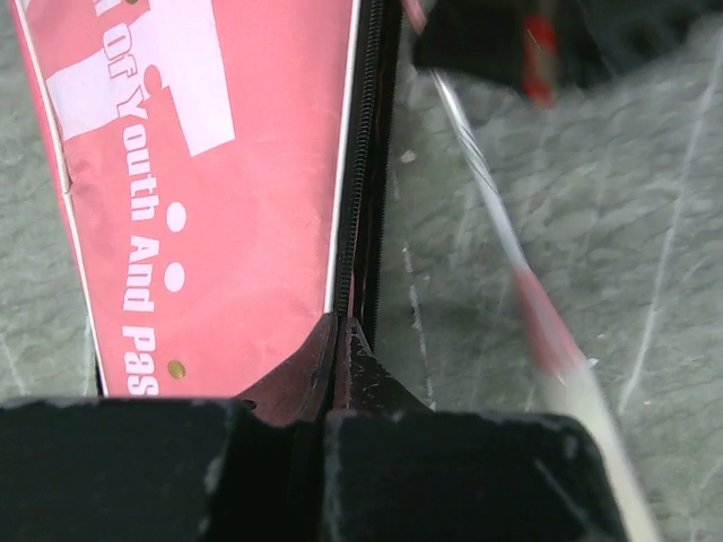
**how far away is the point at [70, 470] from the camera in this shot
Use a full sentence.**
Measured from the camera, the point at [70, 470] is 3.1cm away.

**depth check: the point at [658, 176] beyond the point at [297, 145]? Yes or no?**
yes

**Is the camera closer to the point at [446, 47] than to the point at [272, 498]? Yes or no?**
no

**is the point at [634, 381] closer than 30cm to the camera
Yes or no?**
yes

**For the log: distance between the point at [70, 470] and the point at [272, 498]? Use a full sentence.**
Measured point to point, the point at [70, 470] and the point at [272, 498] are 2.8cm apart.

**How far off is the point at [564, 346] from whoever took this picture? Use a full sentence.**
The point at [564, 346] has a depth from the camera of 22.8cm.

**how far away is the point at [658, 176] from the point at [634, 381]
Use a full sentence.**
distance from the point at [634, 381] to the point at [658, 176] is roughly 10.6cm

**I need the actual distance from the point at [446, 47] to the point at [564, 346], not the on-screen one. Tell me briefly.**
Straight-line distance, the point at [446, 47] to the point at [564, 346]: 15.6cm.

